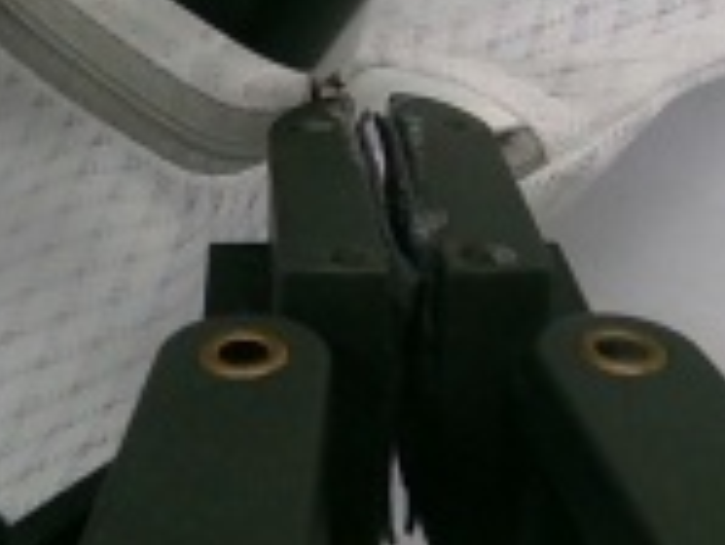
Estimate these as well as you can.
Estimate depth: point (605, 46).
The depth is 6.6 inches.
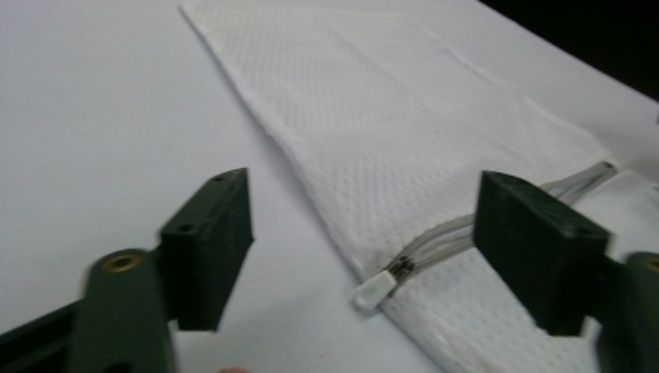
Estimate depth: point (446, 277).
The depth is 7.0 inches.
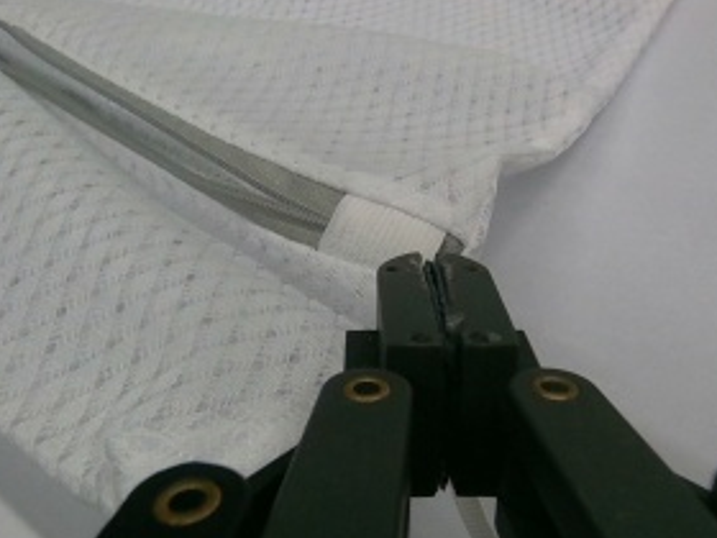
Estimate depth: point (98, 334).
The depth is 5.3 inches.
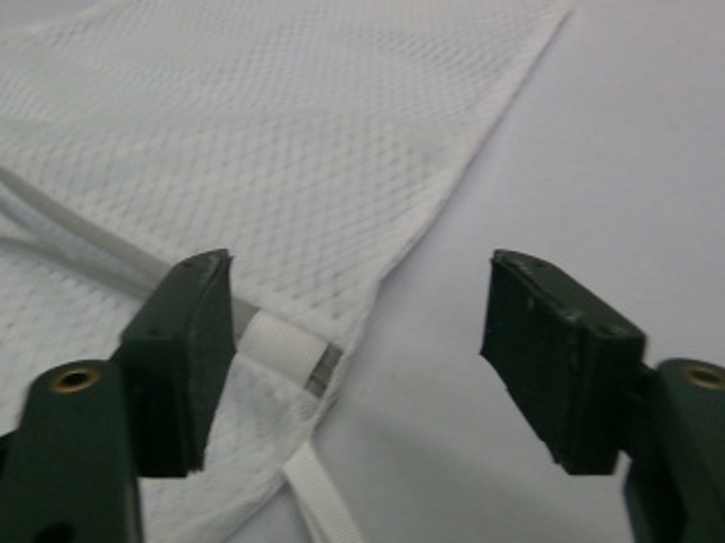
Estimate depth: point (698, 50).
The depth is 9.8 inches.
